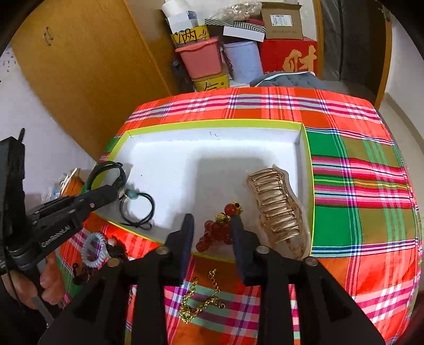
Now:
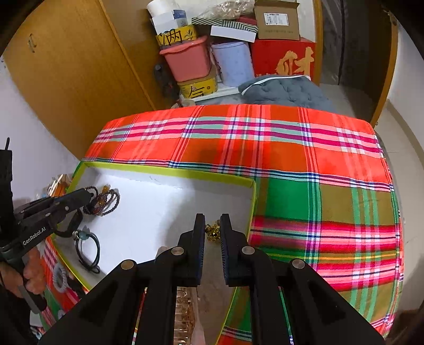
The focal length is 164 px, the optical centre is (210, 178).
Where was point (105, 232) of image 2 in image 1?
[160, 186]
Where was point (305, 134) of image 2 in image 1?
[323, 106]
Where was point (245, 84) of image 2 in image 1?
[256, 80]
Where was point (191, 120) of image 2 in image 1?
[232, 97]
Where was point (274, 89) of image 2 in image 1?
[283, 83]
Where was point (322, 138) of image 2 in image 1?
[335, 109]
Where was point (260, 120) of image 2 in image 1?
[288, 97]
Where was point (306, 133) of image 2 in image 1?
[323, 105]
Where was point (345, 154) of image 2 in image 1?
[354, 119]
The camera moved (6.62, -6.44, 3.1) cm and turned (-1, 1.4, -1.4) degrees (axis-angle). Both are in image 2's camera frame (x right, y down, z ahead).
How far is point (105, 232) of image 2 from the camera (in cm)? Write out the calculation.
Same point in image 1: (160, 186)
Lens distortion: too large to triangulate
Estimated depth ≈ 17.1 cm
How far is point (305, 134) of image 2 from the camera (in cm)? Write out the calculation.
Same point in image 1: (323, 106)
Lens distortion: too large to triangulate
Estimated depth ≈ 17.9 cm
